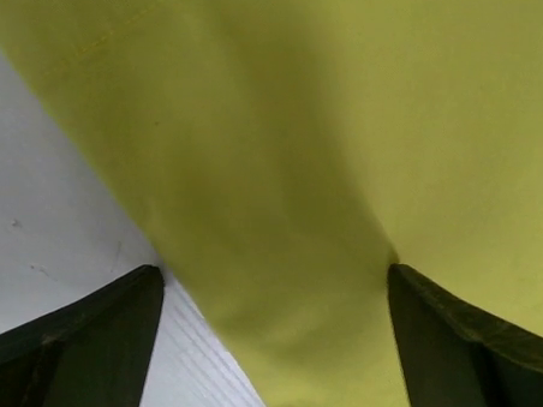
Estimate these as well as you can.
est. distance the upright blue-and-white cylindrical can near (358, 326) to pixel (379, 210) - Not in view
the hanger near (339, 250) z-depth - Not in this picture
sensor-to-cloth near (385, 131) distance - 135 millimetres
